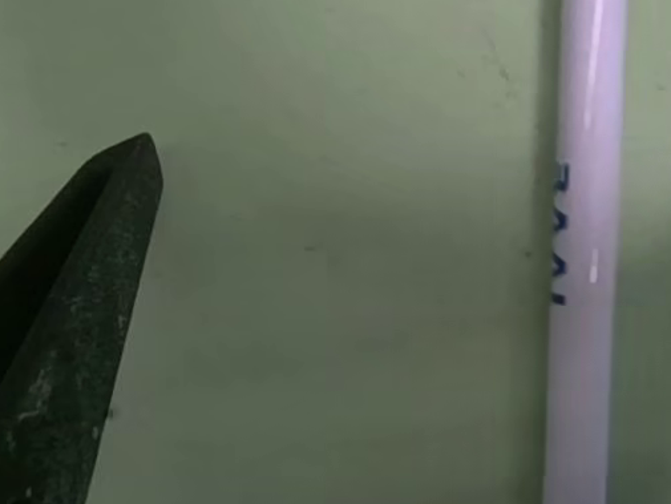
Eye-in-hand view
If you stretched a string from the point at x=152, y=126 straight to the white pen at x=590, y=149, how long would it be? 6.4 centimetres
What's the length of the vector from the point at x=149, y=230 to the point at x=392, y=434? 4.7 centimetres
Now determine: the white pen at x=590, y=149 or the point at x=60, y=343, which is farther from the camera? the white pen at x=590, y=149
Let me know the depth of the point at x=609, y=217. 11.6 centimetres
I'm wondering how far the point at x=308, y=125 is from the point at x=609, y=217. 4.5 centimetres
